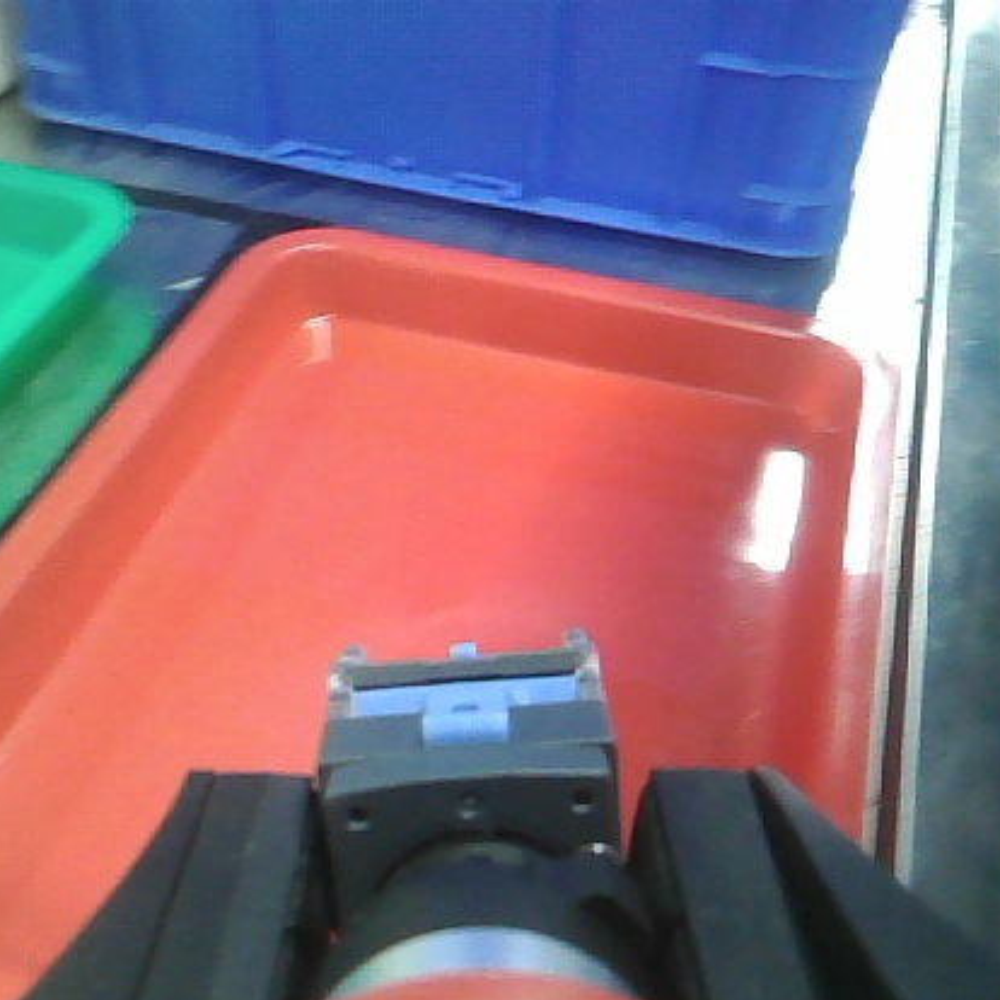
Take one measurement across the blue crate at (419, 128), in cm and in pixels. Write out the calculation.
Actual size ≈ 37.1 cm
Endpoints: (92, 128), (863, 128)
Size in the image = 863 − 92 = 771 px
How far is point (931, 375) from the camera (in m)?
0.465
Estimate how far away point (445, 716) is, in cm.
11.9
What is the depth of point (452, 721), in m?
0.118
